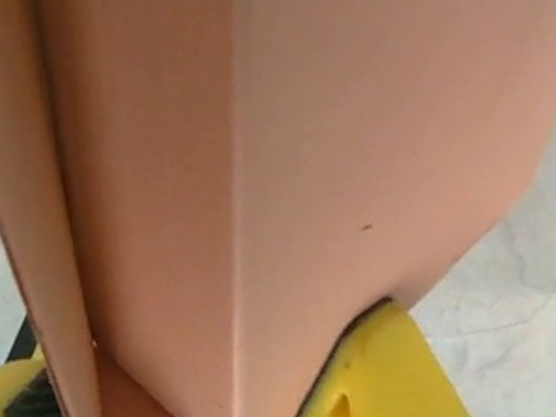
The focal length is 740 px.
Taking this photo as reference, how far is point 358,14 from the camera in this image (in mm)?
77

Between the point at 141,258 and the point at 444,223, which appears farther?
the point at 444,223

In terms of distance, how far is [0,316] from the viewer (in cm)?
52.6

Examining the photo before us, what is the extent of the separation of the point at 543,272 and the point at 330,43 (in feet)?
0.574

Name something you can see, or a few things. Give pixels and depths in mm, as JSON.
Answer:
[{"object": "box", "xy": [291, 40], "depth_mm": 70}]

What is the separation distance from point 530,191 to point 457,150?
0.097 meters

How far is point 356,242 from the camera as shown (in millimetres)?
110

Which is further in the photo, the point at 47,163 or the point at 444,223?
the point at 444,223

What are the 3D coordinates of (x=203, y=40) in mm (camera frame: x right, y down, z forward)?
(-7, -15, 66)

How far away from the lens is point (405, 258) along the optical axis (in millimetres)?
130

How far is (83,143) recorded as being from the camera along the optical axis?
0.089 m

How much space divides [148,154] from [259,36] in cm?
2.3

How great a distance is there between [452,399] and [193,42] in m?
0.096

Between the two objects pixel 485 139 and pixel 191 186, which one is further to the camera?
pixel 485 139

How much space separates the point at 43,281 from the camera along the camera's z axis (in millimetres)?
89

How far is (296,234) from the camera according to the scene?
0.306 ft

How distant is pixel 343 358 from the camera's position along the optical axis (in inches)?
4.98

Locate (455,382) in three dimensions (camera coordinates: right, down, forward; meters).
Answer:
(0.070, 0.067, 0.293)
